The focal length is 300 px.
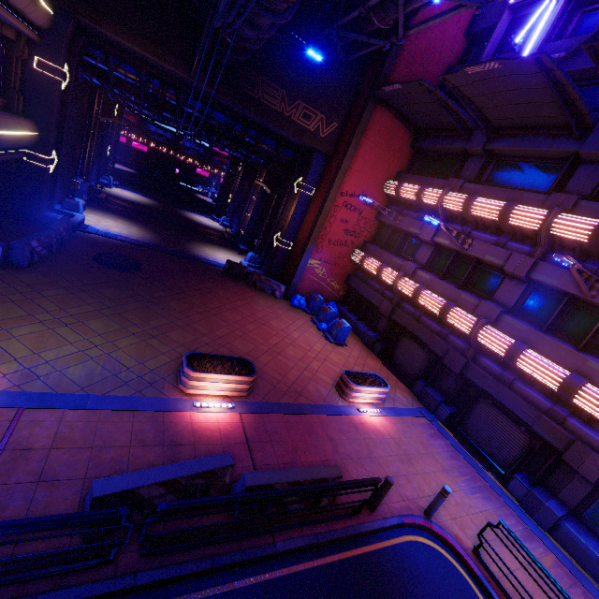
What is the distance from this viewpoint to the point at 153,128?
146 feet

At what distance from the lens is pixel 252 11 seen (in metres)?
8.87

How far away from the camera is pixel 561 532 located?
9297mm

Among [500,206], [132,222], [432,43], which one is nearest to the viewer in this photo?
[500,206]

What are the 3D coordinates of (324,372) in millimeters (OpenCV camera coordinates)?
(1090, 3188, 13164)

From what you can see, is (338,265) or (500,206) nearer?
(500,206)

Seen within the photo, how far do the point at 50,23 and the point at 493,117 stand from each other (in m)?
18.9

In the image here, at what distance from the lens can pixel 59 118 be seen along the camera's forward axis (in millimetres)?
15055

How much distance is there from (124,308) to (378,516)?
10.8 m

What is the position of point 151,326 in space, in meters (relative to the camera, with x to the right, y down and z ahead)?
(-5.48, 0.99, 11.07)

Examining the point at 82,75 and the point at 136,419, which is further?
the point at 82,75

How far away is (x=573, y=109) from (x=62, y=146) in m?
22.6

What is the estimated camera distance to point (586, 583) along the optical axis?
829 cm

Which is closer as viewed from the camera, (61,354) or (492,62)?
(61,354)

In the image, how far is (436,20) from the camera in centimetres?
1114

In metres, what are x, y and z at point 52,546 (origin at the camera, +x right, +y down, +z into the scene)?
(-3.87, 3.87, 4.70)

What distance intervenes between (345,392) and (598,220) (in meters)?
10.3

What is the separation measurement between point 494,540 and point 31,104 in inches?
926

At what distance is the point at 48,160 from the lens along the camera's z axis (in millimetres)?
14211

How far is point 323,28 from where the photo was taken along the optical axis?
15891 millimetres

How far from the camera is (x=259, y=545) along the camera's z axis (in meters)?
5.90

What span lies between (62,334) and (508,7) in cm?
2318

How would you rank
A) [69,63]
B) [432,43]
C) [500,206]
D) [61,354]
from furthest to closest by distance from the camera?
[432,43], [69,63], [500,206], [61,354]
